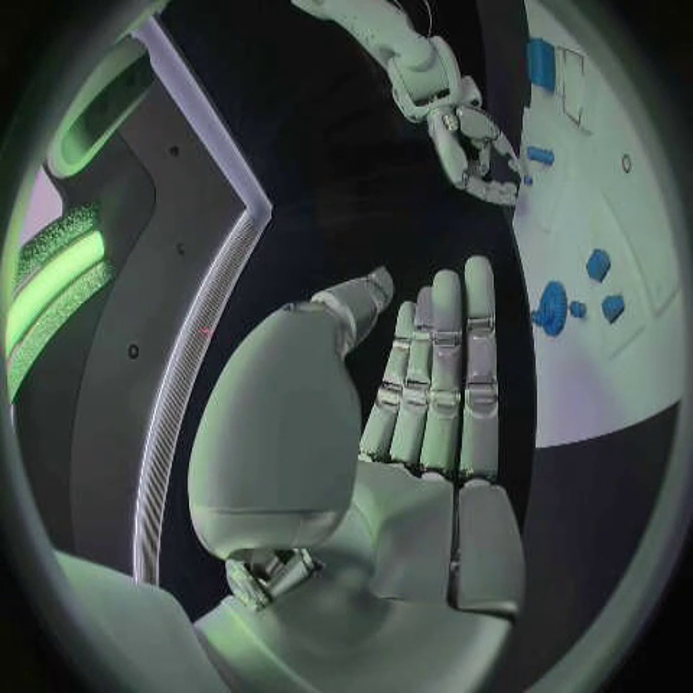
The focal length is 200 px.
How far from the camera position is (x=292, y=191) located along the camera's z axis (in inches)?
64.80

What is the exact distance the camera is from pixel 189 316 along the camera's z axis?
136.8cm

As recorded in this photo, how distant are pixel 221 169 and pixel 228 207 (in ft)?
1.04

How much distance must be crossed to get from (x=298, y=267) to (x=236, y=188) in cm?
123.6

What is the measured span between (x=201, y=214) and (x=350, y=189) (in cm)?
131.0

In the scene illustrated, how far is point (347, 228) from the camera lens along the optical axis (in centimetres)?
109.1

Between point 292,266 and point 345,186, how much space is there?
0.66 meters

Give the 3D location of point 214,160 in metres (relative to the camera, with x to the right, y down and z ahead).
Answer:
(-1.222, -1.374, 1.218)

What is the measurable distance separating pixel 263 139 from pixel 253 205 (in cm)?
66.9

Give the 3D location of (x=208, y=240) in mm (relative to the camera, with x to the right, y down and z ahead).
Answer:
(-1280, -793, 1424)

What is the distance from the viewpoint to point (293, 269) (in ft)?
3.98

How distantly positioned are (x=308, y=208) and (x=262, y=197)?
83.6cm

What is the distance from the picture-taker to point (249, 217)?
5.802 feet

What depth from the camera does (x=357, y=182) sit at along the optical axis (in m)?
1.24

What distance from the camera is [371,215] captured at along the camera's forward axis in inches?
40.39

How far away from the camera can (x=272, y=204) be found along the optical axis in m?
1.95

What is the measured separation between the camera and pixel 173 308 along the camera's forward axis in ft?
3.91

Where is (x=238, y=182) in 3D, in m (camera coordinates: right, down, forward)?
(-1.108, -1.349, 1.533)
